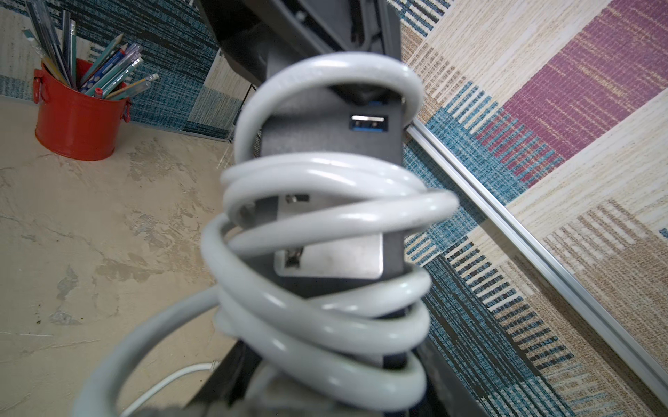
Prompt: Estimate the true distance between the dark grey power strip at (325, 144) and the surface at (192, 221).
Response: 45.5 centimeters

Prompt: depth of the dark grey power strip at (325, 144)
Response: 8.2 centimeters

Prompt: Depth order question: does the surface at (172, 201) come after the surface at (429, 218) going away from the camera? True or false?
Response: true

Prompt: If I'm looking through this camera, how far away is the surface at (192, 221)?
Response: 45.1 centimeters

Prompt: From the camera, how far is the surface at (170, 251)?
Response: 38.7 centimeters

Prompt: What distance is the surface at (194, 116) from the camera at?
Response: 66.4 centimeters

